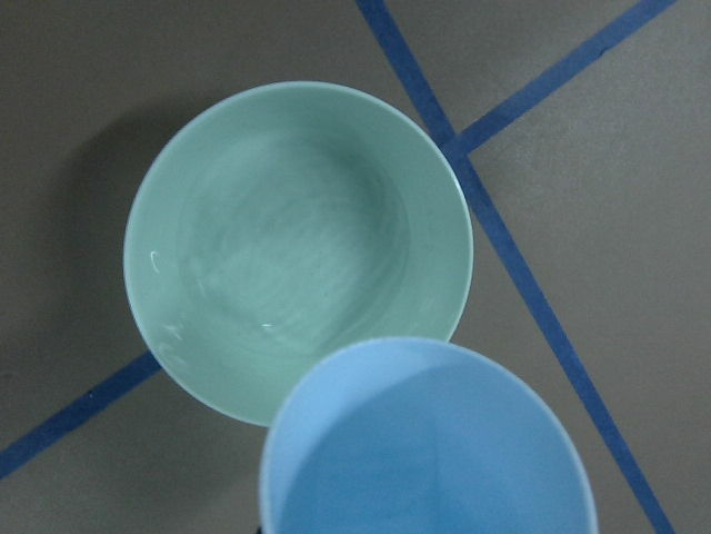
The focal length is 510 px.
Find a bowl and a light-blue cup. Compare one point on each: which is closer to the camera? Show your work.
Bowl: at (300, 227), depth ≈ 21.2 cm
Light-blue cup: at (458, 417), depth ≈ 15.2 cm
Compare the depths: 15.2 < 21.2
Closer to the camera: light-blue cup
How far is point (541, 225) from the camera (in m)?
0.241
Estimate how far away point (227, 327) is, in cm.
21.2
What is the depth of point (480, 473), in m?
0.153
